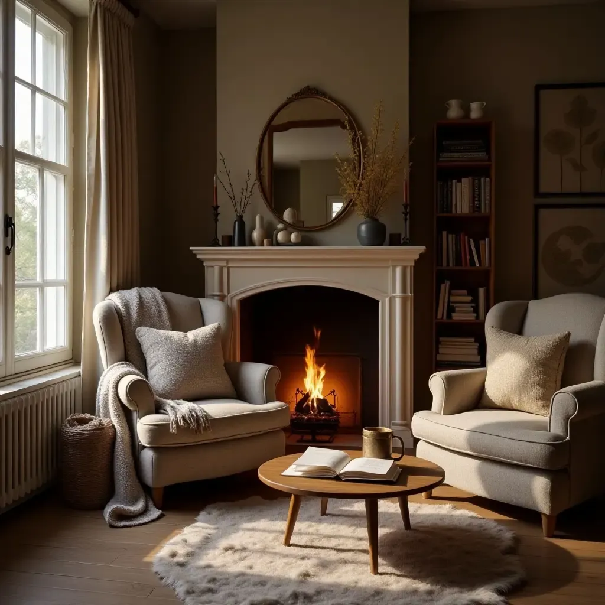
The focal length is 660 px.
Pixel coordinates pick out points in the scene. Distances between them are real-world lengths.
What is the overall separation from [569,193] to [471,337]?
47.3 inches

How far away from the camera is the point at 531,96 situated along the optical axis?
4578mm

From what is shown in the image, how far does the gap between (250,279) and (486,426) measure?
76.7 inches

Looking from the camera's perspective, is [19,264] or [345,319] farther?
[345,319]

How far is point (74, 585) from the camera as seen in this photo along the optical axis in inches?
93.4

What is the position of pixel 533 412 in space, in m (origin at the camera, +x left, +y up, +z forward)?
(-1.15, -0.55, 3.28)

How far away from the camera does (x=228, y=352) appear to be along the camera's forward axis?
13.5 ft

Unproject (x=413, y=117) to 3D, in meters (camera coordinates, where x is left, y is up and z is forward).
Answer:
(-0.79, 1.32, 4.68)

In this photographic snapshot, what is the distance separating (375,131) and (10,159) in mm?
2221

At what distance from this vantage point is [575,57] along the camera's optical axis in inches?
178

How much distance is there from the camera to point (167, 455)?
3.10 meters

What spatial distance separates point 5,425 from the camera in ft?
9.68

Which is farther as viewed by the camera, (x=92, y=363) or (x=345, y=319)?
(x=345, y=319)

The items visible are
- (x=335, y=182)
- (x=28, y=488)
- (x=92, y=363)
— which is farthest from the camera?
(x=335, y=182)

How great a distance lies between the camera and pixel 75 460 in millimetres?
3184

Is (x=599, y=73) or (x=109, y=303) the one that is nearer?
(x=109, y=303)

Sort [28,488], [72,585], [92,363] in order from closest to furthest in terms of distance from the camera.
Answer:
[72,585] → [28,488] → [92,363]

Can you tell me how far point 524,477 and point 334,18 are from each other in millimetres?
3177

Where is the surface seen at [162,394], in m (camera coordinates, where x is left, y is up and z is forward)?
(0.73, -0.49, 3.45)

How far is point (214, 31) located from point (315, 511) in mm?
3583

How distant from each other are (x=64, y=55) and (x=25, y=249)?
1231mm

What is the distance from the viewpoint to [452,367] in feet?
14.6

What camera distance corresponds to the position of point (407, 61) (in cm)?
433
